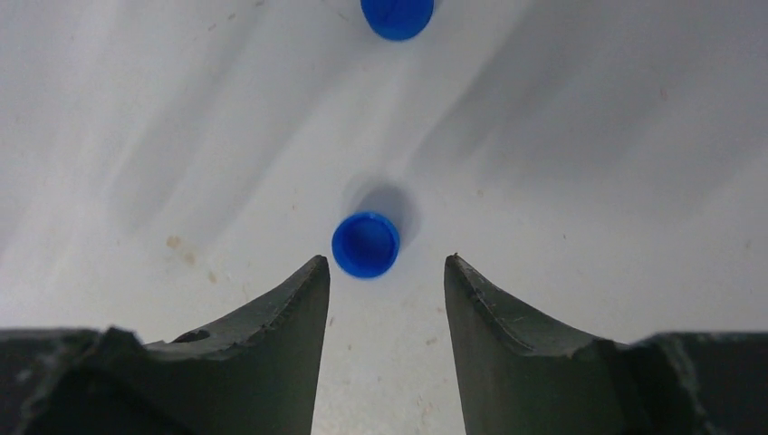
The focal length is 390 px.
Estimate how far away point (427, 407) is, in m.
0.197
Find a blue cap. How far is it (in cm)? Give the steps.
Location: (366, 237)
Endpoints: (331, 244), (398, 244)
Size in the image = 398 - 331 = 67 px
Physical size ≈ 3.1 cm
Distance = focal length × physical size / size in the image = 390 × 3.1 / 67 = 18.0 cm
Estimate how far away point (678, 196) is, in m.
0.162
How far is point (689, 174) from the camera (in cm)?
16.0
